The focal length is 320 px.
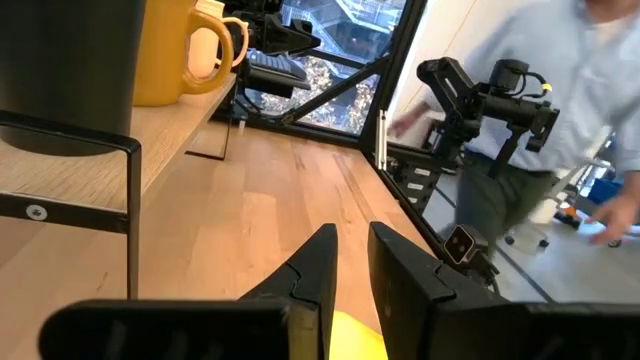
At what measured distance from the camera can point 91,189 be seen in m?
0.154

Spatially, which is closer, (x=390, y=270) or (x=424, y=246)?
(x=390, y=270)

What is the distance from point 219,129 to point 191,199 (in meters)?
0.302

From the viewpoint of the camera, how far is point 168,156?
0.669 ft

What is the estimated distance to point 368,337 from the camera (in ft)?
0.941

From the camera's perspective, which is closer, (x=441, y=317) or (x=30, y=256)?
(x=441, y=317)

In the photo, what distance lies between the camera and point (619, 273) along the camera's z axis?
2.491m

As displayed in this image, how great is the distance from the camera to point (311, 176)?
2.006 ft

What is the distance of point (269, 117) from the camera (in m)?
0.787

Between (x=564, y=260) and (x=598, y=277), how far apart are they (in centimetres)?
22.2

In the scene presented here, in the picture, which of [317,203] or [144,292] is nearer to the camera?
[144,292]

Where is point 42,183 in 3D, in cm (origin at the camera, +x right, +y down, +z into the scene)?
(-12.9, 0.0, 14.8)

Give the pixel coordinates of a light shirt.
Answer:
[560,100]

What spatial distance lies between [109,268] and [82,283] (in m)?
0.024

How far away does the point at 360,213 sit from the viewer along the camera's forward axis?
20.86 inches

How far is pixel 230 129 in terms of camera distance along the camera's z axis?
71.7 cm

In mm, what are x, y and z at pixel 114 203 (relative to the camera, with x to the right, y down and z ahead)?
(-98, 9, 151)

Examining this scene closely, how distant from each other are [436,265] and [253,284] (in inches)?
11.08
